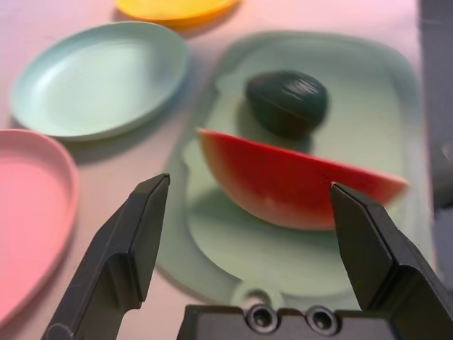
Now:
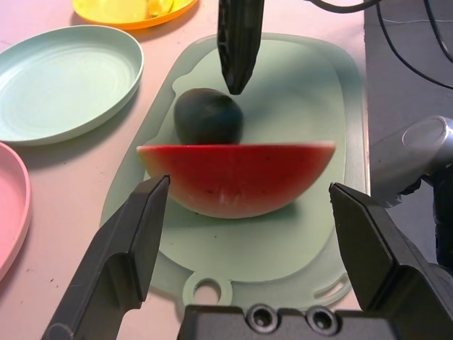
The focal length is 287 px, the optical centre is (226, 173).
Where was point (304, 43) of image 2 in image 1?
[354, 43]
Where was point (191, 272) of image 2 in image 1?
[240, 281]
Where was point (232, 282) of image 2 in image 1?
[284, 295]
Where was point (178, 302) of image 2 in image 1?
hidden
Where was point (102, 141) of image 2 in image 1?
[145, 139]
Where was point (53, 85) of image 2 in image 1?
[97, 80]
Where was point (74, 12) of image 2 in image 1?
[116, 9]
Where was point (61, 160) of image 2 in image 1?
[105, 156]
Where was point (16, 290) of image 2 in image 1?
[64, 286]
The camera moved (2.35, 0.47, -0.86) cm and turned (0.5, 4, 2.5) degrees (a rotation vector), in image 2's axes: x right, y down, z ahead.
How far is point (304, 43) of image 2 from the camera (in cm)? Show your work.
In image 1: (354, 43)
Lens distortion: small
With the camera's turn undone = (354, 43) rotated by (-0.5, -4, -2.5) degrees = (325, 45)
Shift in x = 325 − 304 = 21 px
Pixels from centre = 325 − 226 = 99 px
Depth = (focal length × move right − pixels from centre × move ahead) ÷ shift = (287 × 2.35 − 99 × (-0.86)) ÷ 21 = (674.45 − (-85.14)) ÷ 21 = 759.59 ÷ 21 = 36.2 cm
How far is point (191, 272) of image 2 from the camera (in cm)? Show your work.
In image 1: (240, 281)
Lens distortion: small
With the camera's turn undone = (240, 281) rotated by (-0.5, -4, -2.5) degrees = (225, 283)
Shift in x = 225 − 191 = 34 px
Pixels from centre = 225 − 226 = -1 px
Depth = (focal length × move right − pixels from centre × move ahead) ÷ shift = (287 × 2.35 − (-1) × (-0.86)) ÷ 34 = (674.45 − 0.86) ÷ 34 = 673.59 ÷ 34 = 19.8 cm
